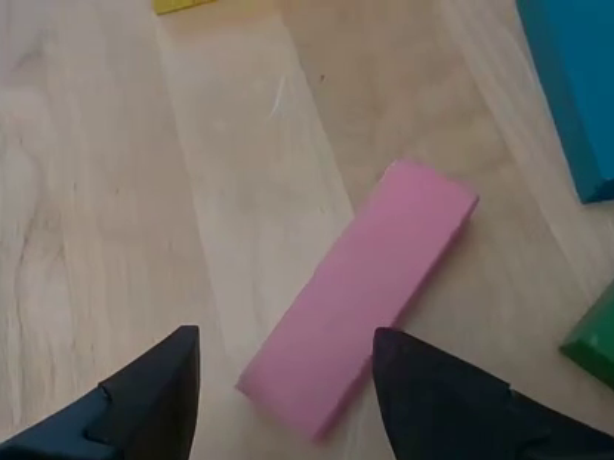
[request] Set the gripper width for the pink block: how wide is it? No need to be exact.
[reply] 1 in
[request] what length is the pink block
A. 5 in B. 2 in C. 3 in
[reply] C.
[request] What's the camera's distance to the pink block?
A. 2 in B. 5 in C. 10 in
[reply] B.
